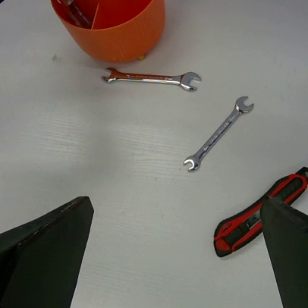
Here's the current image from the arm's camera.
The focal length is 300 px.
1. Not the pixel distance, the real one: how far is the spot at (123, 99) from the spot at (194, 229)? Measure in cm.
21.5
2. Not the pixel distance, the real one: how far is the spot at (0, 150) from the spot at (252, 44)? Measure in cm.
41.1
3. Not the pixel distance, the real one: how far is the spot at (142, 102) from the spot at (31, 263)? Measure in cm.
37.0
4. Can you tell how far the spot at (0, 150) is from the camera? Measure in cm.
46.0
5. Does the spot at (252, 44) appear closer to the camera than the spot at (194, 229) in this picture?
no
